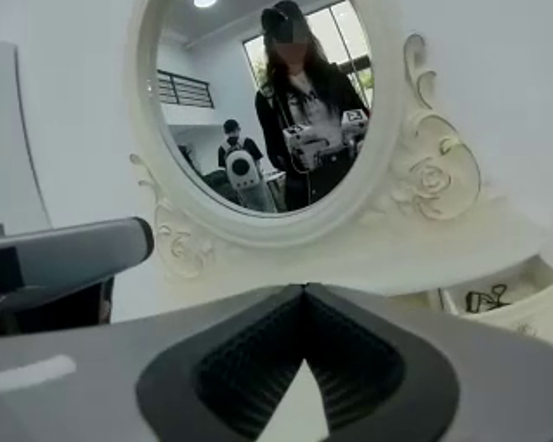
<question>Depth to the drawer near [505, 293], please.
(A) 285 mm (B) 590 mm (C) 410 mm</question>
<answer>(A)</answer>
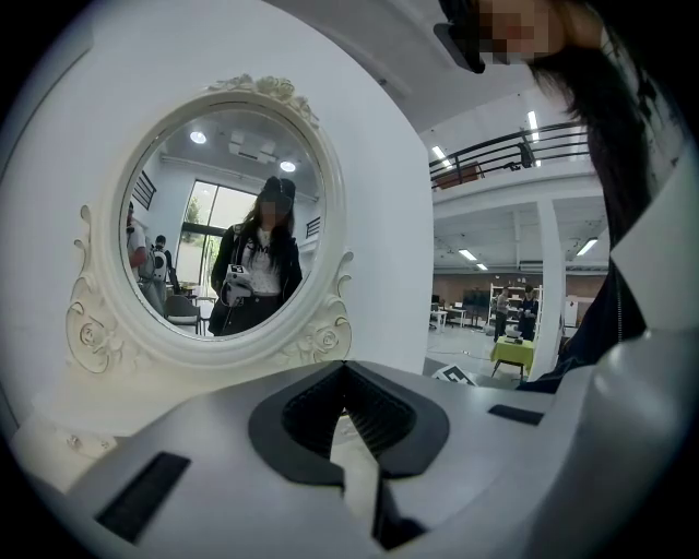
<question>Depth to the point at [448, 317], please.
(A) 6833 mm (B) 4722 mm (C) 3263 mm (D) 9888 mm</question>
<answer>(B)</answer>
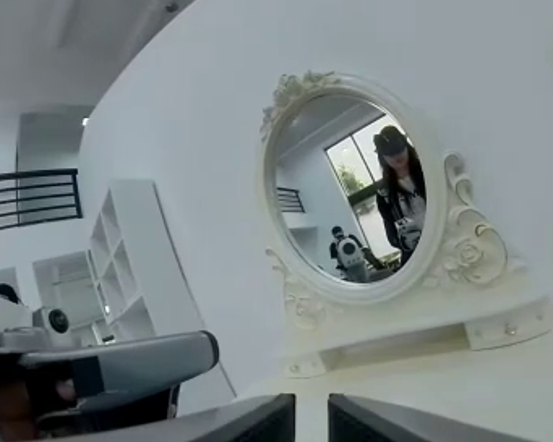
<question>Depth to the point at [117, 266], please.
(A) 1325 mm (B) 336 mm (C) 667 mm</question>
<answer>(A)</answer>
